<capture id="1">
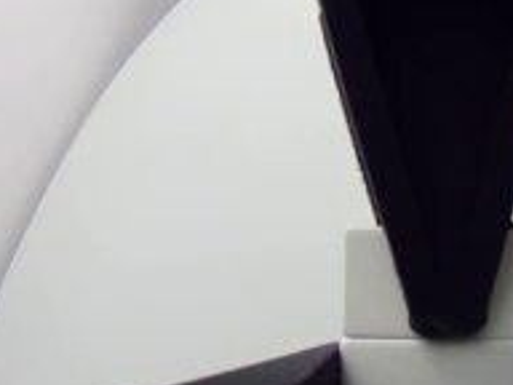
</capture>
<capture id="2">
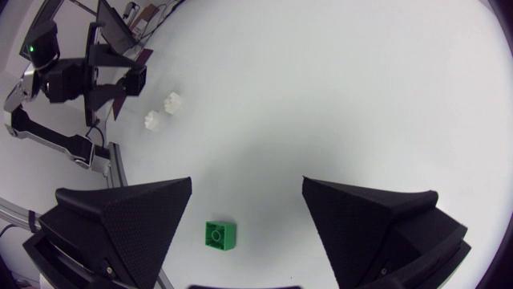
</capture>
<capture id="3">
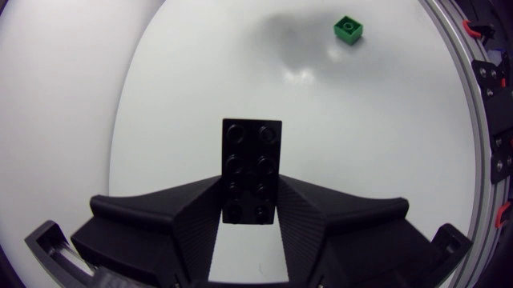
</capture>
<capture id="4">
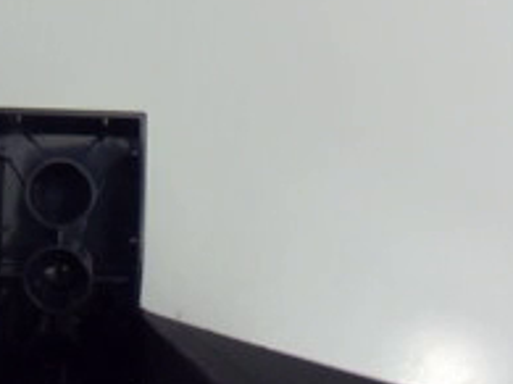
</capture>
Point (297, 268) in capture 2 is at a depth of 147 millimetres.
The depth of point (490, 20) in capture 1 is 78 millimetres.
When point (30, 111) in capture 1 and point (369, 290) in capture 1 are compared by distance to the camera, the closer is point (369, 290) in capture 1.
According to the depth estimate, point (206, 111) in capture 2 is 293 millimetres from the camera.
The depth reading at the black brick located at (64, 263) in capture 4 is 106 millimetres.
